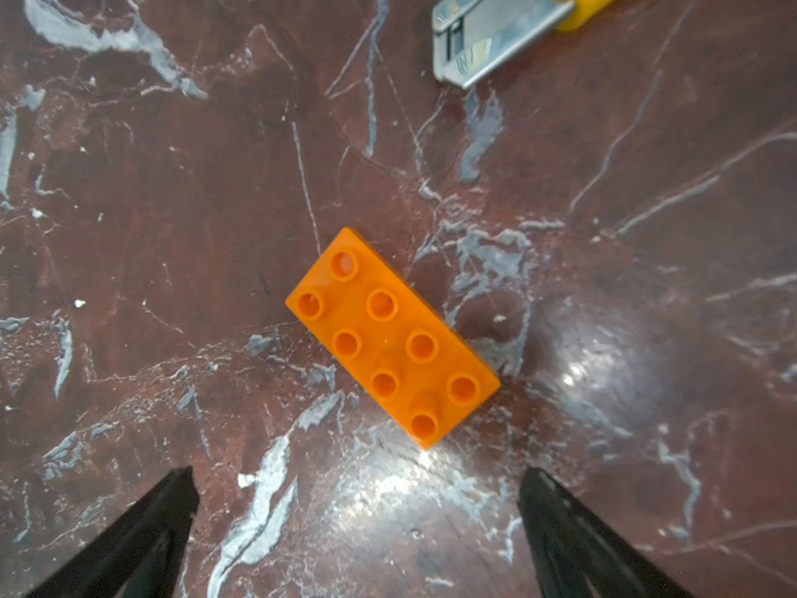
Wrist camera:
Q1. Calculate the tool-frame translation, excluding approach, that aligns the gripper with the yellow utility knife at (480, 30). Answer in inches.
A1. 1.2in right; 4.1in up

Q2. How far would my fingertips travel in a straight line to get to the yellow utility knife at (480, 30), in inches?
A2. 4.6in

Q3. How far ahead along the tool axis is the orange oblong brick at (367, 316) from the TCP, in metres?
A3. 0.026m

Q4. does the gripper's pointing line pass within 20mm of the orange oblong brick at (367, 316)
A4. No

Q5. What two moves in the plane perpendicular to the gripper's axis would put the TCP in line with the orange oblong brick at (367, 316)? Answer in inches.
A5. 0.1in right; 1.4in up

